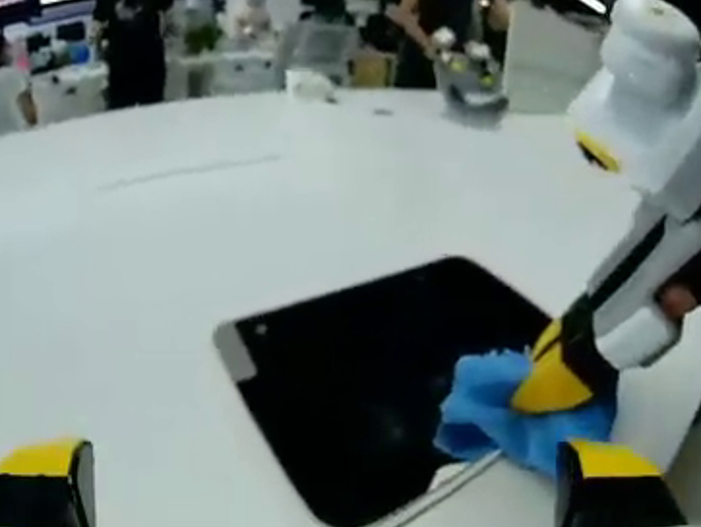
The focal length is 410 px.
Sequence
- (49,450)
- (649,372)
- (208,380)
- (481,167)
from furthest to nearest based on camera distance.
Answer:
1. (481,167)
2. (649,372)
3. (208,380)
4. (49,450)

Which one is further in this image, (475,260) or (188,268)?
(475,260)

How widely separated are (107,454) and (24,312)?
16.5 cm

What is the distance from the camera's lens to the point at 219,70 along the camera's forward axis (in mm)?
2604

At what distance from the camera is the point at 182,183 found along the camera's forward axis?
0.491m

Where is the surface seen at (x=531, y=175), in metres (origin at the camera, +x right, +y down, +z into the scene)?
(0.310, -0.148, 0.641)

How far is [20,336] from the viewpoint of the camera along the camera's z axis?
22.8cm

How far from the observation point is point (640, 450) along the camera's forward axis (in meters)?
0.194

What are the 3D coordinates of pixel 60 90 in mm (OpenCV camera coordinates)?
(-1821, -1124, 1970)

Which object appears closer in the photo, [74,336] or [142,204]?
[74,336]

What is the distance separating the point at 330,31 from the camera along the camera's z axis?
9.380ft

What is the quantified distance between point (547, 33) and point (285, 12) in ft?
15.526

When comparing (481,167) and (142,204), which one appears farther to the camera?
(481,167)

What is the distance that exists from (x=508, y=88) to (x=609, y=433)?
1.224m

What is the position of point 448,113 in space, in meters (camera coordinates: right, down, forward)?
(0.268, -0.399, 1.030)

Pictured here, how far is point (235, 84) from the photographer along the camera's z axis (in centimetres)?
265.4

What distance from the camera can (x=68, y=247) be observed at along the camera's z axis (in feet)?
1.105

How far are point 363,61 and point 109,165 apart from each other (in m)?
3.475

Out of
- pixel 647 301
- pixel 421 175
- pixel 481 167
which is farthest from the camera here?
pixel 481 167

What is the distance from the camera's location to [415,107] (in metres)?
1.087

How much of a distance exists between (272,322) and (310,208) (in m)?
0.200

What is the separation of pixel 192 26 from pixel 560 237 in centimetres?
345.3

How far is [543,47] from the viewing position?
112.4 centimetres
